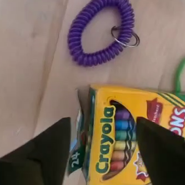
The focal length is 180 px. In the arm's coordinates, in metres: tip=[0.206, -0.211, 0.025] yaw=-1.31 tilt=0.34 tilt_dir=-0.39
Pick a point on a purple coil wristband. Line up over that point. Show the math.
Purple coil wristband: pixel (100, 29)
Going straight down, the gripper lands at: (97, 120)
Error right in the picture ≈ 0.006 m
Error up in the picture ≈ 0.067 m
Picture right, in the arm's axes = (cos(yaw), sin(yaw)) = (cos(-1.31), sin(-1.31)) = (0.258, -0.966)
Picture up, in the arm's axes = (-sin(yaw), cos(yaw)) = (0.966, 0.258)
Move = error right × picture right + error up × picture up = 0.006 × (0.258, -0.966) + 0.067 × (0.966, 0.258) = (0.066, 0.011) m
Goal = tip + move = (0.206, -0.211) + (0.066, 0.011) = (0.272, -0.200) m
Length of the move = √(0.066² + 0.011²) = 0.067 m
Lined up to begin with (within 0.02 m)? 0.067 ≥ 0.02, so no
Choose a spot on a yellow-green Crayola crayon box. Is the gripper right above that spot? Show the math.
Yellow-green Crayola crayon box: pixel (140, 109)
Going straight down, the gripper lands at: (97, 120)
Error right in the picture ≈ 0.031 m
Error up in the picture ≈ 0.007 m
Picture right, in the arm's axes = (cos(yaw), sin(yaw)) = (cos(-1.31), sin(-1.31)) = (0.258, -0.966)
Picture up, in the arm's axes = (-sin(yaw), cos(yaw)) = (0.966, 0.258)
Move = error right × picture right + error up × picture up = 0.031 × (0.258, -0.966) + 0.007 × (0.966, 0.258) = (0.015, -0.028) m
Goal = tip + move = (0.206, -0.211) + (0.015, -0.028) = (0.221, -0.239) m
Length of the move = √(0.015² + (-0.028)²) = 0.032 m
Lined up (within 0.02 m)? 0.032 ≥ 0.02, so no
